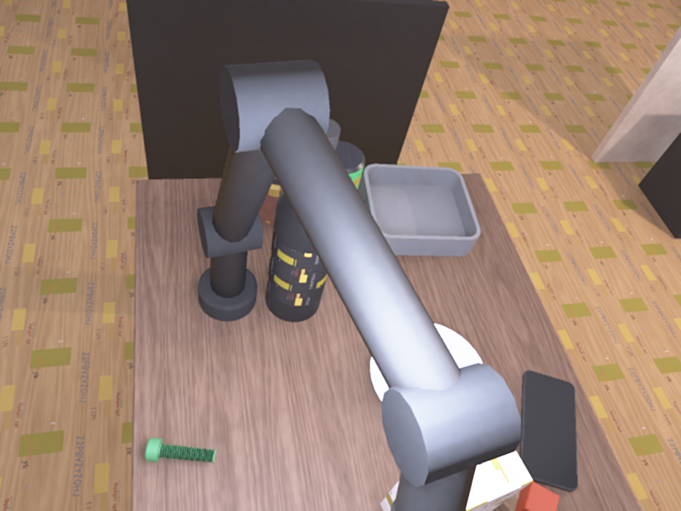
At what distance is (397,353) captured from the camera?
0.341 m

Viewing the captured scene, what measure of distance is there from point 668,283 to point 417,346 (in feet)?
7.499

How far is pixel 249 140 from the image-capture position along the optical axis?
38.6 cm

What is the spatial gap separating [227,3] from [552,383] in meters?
0.836

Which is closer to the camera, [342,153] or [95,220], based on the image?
[342,153]

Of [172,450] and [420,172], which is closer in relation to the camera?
[172,450]

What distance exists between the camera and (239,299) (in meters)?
0.734

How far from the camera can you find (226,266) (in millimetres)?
680

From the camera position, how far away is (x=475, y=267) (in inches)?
34.73

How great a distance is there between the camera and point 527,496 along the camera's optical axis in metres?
0.606

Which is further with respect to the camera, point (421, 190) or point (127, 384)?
point (127, 384)

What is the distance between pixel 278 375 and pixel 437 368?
0.410 metres

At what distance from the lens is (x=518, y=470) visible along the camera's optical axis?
525mm

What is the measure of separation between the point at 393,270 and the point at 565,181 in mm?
2404

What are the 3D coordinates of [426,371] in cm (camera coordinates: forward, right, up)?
(33.6, 5.1, -6.8)

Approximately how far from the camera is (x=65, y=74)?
2.405 m

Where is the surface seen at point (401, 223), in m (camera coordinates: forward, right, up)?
(0.909, 0.097, 0.051)

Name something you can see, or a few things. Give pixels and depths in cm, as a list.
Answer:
- tray (420, 209): 93.7 cm
- bolt (176, 452): 62.1 cm
- phone (549, 431): 72.3 cm
